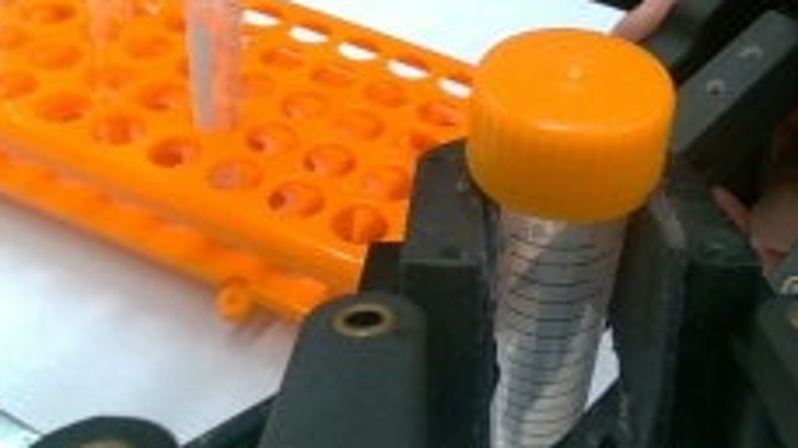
[INFO] gripper opening for the orange cap at (575, 92) (inches): 0.9
[INFO] more distant of the orange rack / the orange cap at (575, 92): orange rack
